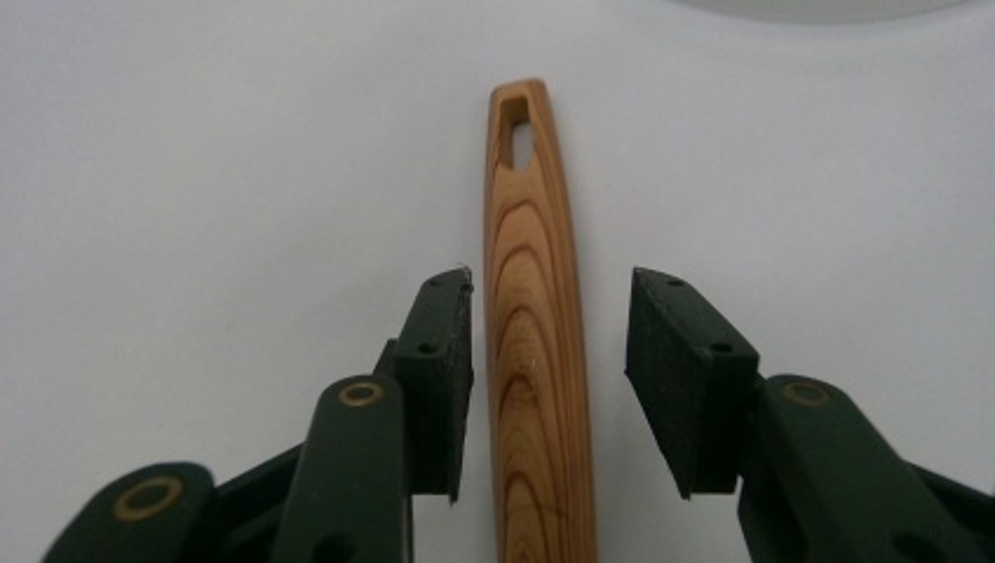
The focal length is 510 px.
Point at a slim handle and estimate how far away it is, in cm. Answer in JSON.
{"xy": [538, 341], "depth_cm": 9.6}
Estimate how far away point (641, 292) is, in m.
0.09
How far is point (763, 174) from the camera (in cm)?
13.2
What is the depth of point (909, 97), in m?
0.13
